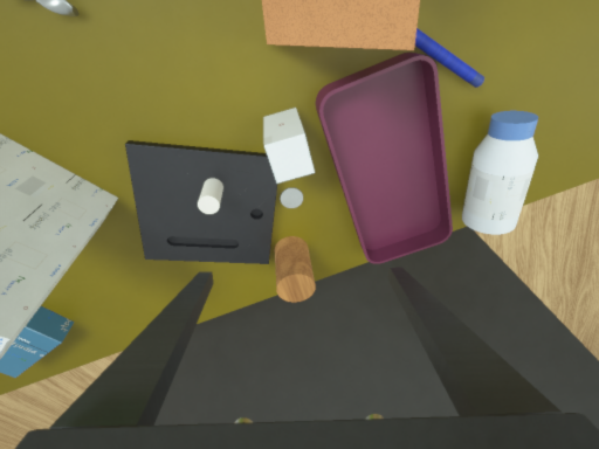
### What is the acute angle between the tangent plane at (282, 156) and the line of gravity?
Approx. 90°.

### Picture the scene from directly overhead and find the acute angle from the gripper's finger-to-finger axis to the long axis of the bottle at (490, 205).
Approx. 83°.

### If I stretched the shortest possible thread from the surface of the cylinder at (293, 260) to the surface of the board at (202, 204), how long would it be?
Approx. 0.5 centimeters.

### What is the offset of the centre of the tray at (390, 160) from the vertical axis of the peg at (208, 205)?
Approx. 15.0 centimeters.

